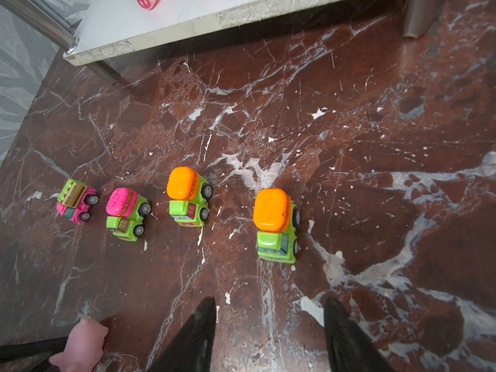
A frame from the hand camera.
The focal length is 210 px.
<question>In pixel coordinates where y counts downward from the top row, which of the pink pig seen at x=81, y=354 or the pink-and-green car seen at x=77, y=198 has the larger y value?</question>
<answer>The pink pig</answer>
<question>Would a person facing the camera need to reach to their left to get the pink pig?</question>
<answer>No</answer>
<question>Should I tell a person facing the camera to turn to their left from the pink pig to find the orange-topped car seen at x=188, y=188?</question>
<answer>Yes</answer>
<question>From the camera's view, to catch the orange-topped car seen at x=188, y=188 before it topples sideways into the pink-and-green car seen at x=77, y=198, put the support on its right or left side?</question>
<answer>Left</answer>
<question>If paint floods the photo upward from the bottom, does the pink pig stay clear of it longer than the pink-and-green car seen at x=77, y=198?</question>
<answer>No</answer>
